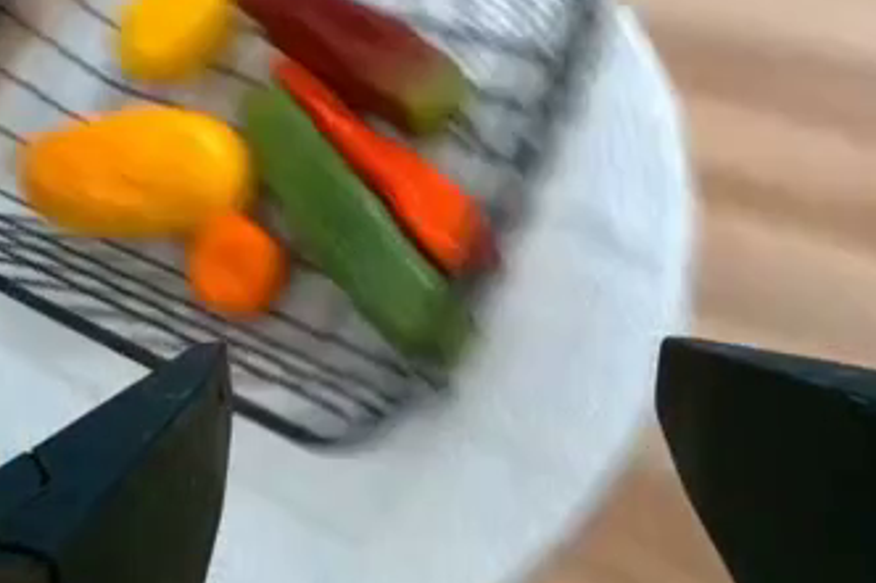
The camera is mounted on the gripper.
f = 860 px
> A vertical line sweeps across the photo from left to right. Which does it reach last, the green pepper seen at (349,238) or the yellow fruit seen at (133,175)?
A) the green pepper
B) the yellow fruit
A)
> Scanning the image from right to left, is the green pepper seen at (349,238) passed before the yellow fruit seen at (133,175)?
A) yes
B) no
A)
